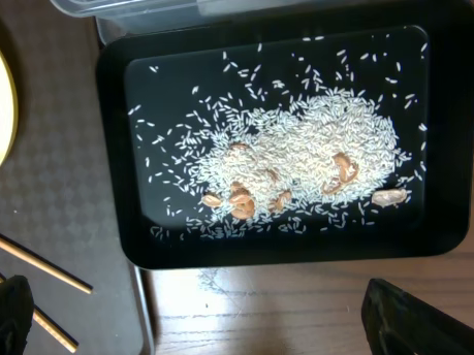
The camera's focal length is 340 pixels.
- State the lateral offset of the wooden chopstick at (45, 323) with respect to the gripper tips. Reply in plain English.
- My estimate is 155 millimetres to the left.
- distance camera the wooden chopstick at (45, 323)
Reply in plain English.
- Maybe 349 millimetres.
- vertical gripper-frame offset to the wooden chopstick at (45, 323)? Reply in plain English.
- 207 millimetres down relative to the gripper axis.
